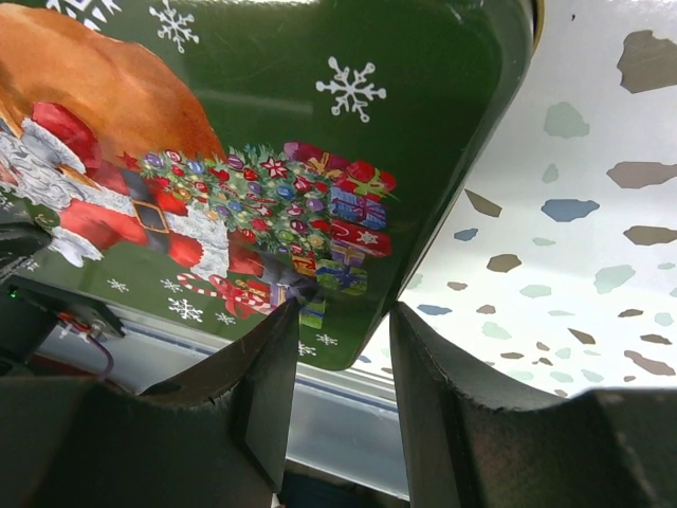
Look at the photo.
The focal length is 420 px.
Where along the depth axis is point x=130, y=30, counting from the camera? In camera coordinates, point x=130, y=30 has a depth of 78 mm.
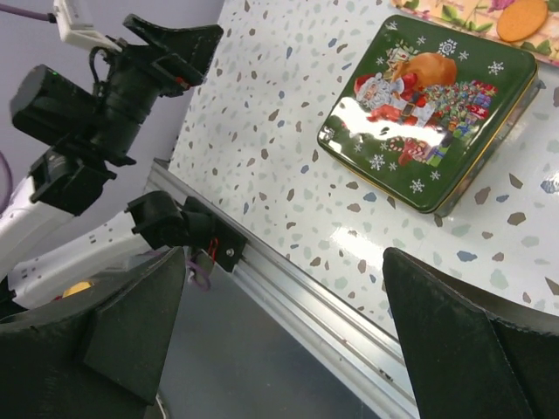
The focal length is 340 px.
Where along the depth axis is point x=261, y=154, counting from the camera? In camera coordinates, point x=261, y=154 has a depth of 589 mm.
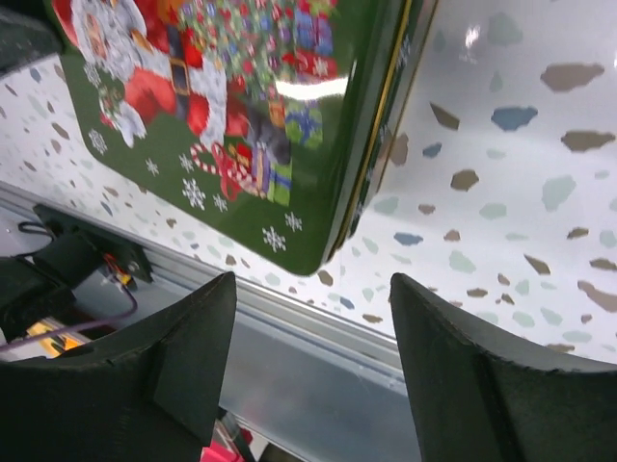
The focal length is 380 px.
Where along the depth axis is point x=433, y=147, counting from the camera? In camera coordinates, point x=433, y=147 has a depth of 203 mm.
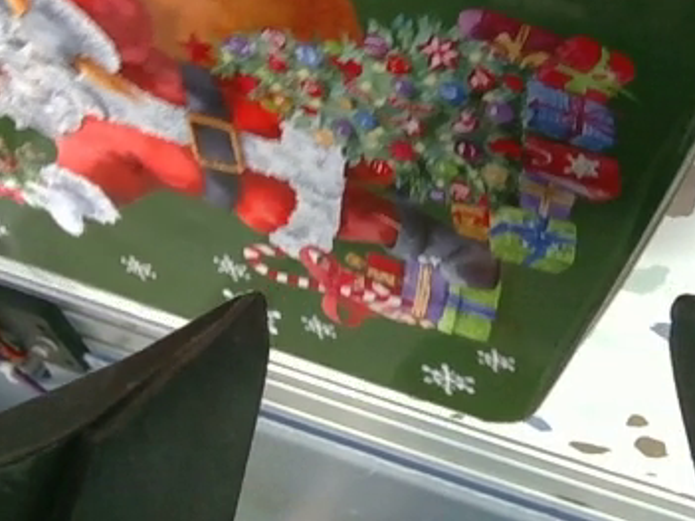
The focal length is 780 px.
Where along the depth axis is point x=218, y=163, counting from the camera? In camera coordinates, point x=218, y=163 has a depth of 150 mm.
